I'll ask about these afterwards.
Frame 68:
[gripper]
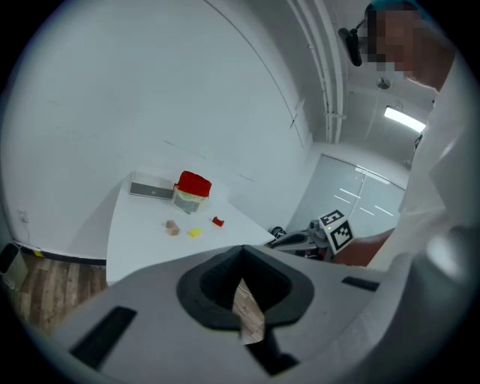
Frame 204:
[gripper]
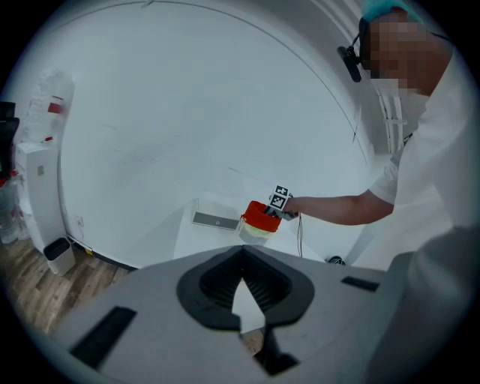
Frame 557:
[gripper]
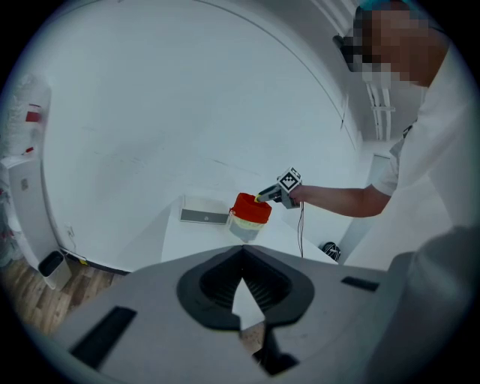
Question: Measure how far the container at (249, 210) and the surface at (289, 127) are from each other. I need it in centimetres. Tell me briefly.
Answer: Just about 66.7 centimeters.

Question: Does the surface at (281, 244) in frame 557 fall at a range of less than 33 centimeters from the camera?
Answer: No.

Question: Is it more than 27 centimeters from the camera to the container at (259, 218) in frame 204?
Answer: Yes.

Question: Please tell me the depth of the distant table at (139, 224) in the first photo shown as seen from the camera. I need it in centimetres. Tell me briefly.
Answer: It's 31.4 centimeters away.

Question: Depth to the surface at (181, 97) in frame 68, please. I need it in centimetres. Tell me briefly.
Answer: I'd estimate 50.2 centimeters.

